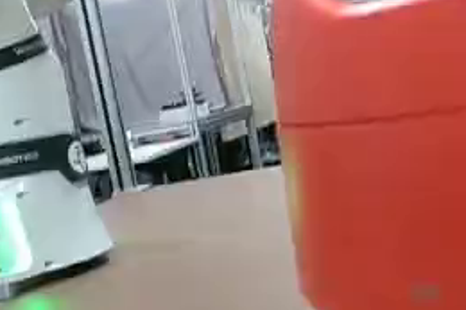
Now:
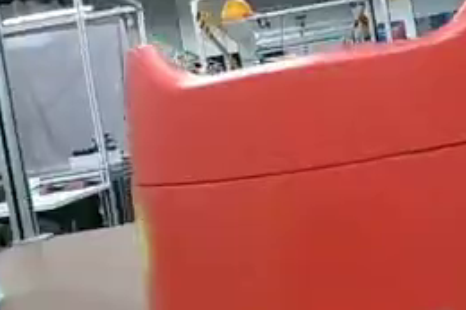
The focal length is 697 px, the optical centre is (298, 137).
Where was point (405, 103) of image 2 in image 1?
out of view
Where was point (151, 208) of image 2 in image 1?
[304, 150]
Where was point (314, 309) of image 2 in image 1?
out of view
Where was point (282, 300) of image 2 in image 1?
[464, 251]
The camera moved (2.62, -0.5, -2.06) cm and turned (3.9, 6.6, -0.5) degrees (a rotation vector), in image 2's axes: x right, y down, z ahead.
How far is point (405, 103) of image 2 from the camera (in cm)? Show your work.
In image 1: out of view, so can't triangulate
Depth ≈ 19.2 cm
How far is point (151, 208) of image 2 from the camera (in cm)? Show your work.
In image 1: (304, 150)
Lens distortion: small
Corrected for the turn = (304, 150) rotated by (-3.9, -6.6, 0.5) degrees = (223, 198)
Parallax in x = 223 - 151 = 72 px
Pixels from centre = 223 - 298 = -75 px
Depth = (focal length * move right - pixels from centre * move ahead) / parallax = (697 * 2.62 - (-75) * (-2.06)) / 72 = (1826.14 - 154.5) / 72 = 1671.64 / 72 = 23.2 cm
